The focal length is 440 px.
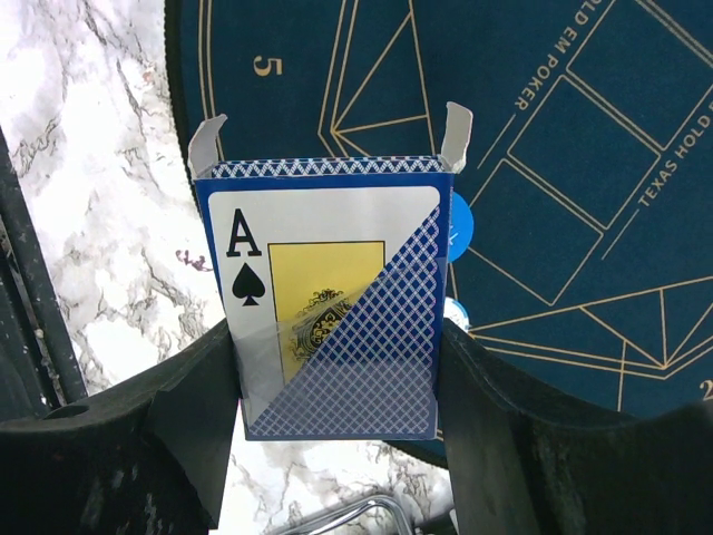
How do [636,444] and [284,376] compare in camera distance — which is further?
[284,376]

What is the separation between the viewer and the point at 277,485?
0.311 m

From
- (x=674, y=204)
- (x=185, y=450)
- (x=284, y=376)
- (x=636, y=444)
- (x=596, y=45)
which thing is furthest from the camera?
(x=674, y=204)

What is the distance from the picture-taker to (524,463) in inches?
2.54

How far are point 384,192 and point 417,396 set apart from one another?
0.064m

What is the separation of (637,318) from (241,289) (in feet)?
0.976

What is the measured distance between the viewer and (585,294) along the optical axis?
0.300m

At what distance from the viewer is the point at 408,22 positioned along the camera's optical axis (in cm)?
26.1

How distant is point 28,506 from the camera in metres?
0.053

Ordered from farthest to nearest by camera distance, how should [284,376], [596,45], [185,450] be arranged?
[596,45]
[284,376]
[185,450]

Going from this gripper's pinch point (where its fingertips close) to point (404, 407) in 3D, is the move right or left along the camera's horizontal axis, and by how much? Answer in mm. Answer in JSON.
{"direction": "right", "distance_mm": 20}

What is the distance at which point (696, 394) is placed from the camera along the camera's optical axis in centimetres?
32.2

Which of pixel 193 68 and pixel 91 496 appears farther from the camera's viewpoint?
pixel 193 68

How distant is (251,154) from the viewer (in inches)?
10.46

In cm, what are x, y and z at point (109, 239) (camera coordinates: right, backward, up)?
(-15.7, -27.2, 2.0)

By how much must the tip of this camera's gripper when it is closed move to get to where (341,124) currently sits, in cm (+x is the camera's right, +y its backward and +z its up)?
(-0.6, -11.8, 10.9)

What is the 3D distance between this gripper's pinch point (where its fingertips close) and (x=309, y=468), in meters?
0.204

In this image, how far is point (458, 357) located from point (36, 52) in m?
0.296

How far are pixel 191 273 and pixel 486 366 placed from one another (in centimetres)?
22.9

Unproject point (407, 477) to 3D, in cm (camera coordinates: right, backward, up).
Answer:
(3.4, -31.8, -15.1)

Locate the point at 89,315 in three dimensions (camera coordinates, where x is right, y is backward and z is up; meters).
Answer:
(-0.175, -0.279, -0.029)

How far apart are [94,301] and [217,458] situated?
0.714ft

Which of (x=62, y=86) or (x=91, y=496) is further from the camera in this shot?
(x=62, y=86)

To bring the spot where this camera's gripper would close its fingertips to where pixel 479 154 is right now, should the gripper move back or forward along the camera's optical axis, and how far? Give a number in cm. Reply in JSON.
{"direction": "forward", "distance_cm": 12.9}

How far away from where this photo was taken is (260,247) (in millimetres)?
115

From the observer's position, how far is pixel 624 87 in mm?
278

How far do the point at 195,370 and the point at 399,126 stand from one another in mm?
214
